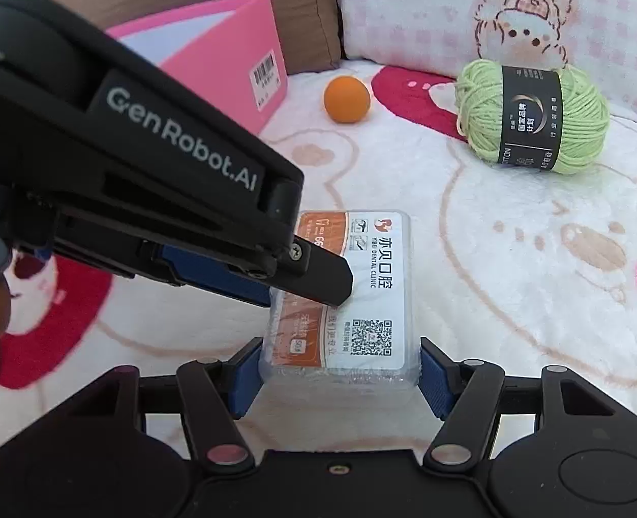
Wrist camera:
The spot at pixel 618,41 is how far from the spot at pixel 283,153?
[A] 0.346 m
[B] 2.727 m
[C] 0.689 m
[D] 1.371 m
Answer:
A
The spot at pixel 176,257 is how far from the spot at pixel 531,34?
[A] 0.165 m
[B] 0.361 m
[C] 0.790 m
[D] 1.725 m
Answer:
B
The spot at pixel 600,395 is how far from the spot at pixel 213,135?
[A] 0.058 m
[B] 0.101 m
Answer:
B
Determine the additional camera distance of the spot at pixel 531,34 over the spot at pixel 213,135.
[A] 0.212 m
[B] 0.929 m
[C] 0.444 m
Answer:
A
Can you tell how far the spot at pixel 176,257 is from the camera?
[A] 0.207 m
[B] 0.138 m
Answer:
B
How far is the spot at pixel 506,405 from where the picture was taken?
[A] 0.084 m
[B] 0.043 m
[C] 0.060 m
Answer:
A
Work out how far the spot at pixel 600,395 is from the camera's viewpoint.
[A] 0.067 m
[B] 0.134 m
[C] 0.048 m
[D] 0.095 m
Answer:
A
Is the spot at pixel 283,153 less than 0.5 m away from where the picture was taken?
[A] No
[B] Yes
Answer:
B
